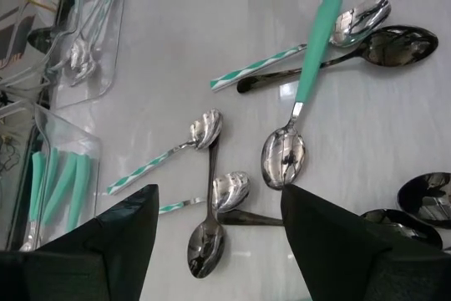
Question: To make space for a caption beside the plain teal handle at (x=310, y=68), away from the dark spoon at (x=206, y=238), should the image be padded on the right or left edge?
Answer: right

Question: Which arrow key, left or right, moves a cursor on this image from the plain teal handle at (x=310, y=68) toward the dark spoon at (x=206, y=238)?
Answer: left

